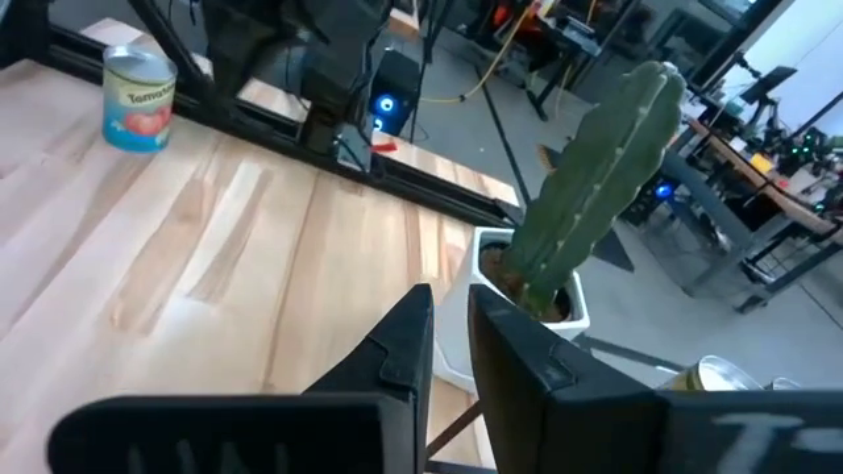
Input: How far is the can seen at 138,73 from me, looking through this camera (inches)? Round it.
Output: 18
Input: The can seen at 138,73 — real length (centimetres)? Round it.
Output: 11
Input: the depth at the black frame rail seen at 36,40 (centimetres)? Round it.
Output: 51
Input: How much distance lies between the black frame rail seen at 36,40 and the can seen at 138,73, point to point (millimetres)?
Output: 188
